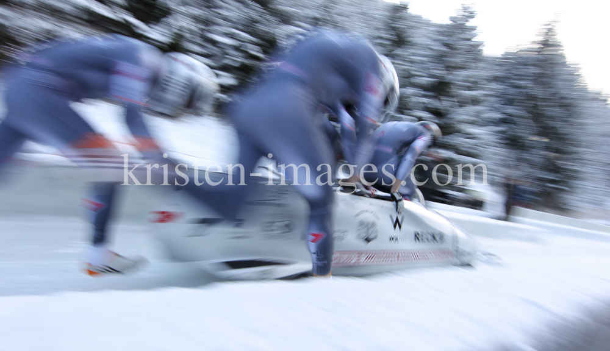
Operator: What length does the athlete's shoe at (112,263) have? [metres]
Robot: 0.30
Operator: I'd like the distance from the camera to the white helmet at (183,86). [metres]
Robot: 2.02
